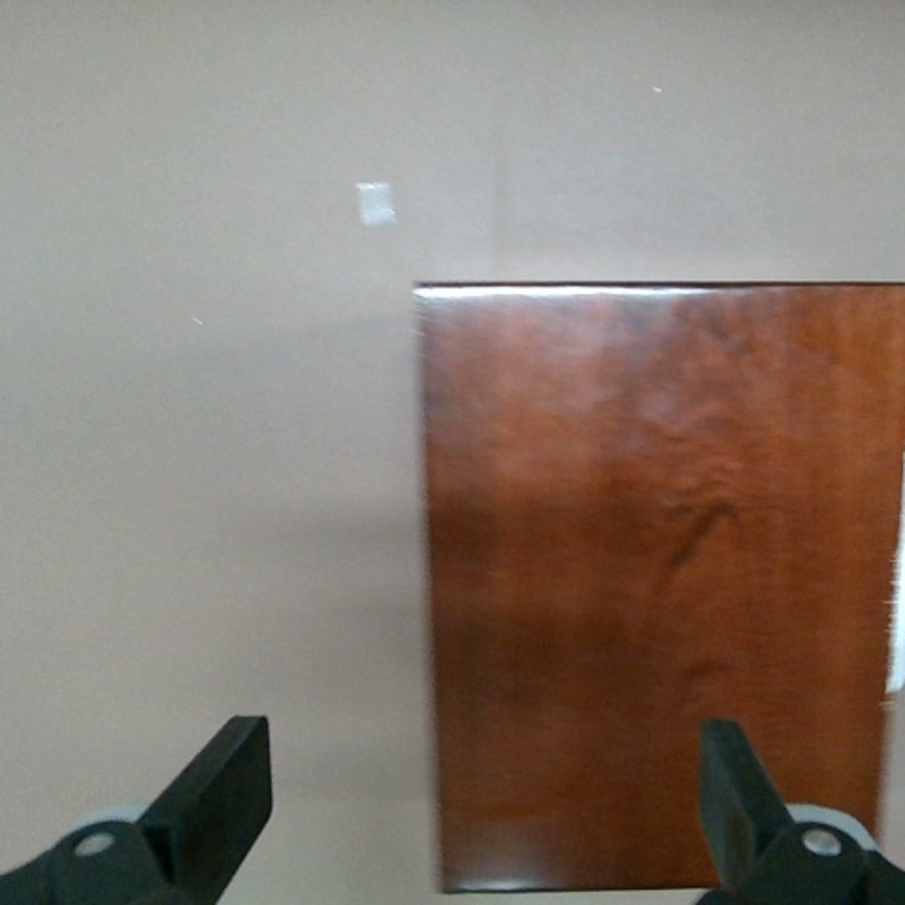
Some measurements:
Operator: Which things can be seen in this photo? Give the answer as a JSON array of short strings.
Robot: ["glossy reddish-brown wooden panel or box", "two dark gripper fingers", "small white patch", "white object at the right edge", "plain beige-grey surface"]
Operator: Which way to the mahogany box at (670, 587) from the tool tip, left or right? Reply in plain English.
Robot: Right, judging by the image.
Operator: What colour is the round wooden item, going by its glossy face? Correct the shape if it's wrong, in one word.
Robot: Rectangular
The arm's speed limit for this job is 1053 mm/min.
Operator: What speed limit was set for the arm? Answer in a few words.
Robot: 1053 mm/min
Operator: Distance of the mahogany box at (670, 587) from the lens, in millimeters? Reply in plain English.
Robot: Looks like 390 mm.
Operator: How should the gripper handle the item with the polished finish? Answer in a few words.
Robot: Grip gently to avoid scratches
